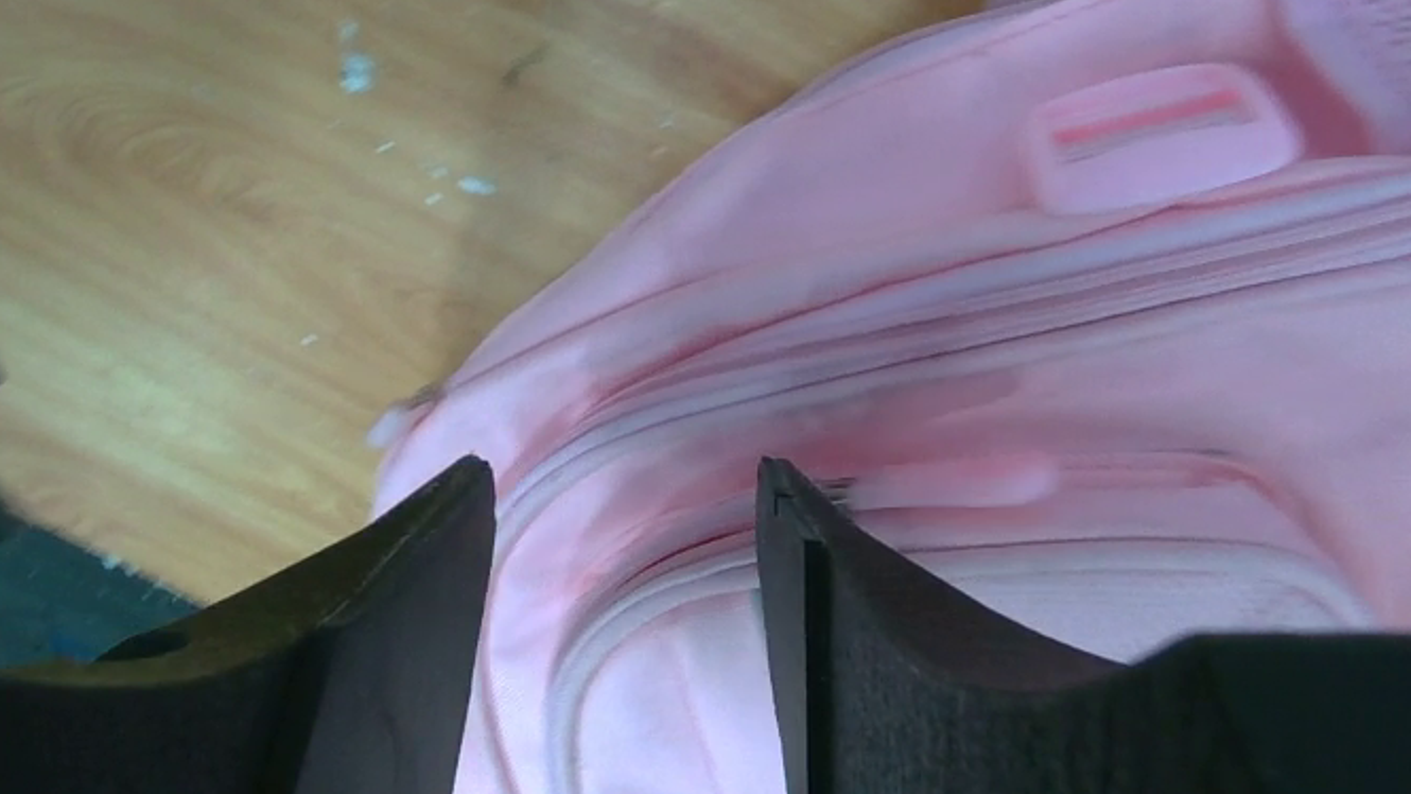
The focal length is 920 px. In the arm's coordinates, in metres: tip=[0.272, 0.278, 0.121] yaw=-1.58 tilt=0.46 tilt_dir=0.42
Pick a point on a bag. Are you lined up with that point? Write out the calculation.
Bag: pixel (1108, 279)
Where the gripper would land: (645, 429)
Gap right in the picture ~ 0.071 m
Gap up in the picture ~ 0.034 m
Picture right, in the arm's axes = (cos(yaw), sin(yaw)) = (cos(-1.58), sin(-1.58)) = (-0.009, -1.000)
Picture up, in the arm's axes = (-sin(yaw), cos(yaw)) = (1.000, -0.009)
Move = gap right * picture right + gap up * picture up = 0.071 * (-0.009, -1.000) + 0.034 * (1.000, -0.009) = (0.033, -0.071) m
Target = tip + move = (0.272, 0.278) + (0.033, -0.071) = (0.305, 0.207) m
Length of the move = sqrt(0.033**2 + (-0.071)**2) = 0.078 m
Lined up (within 0.02 m)? 0.078 >= 0.02, so no
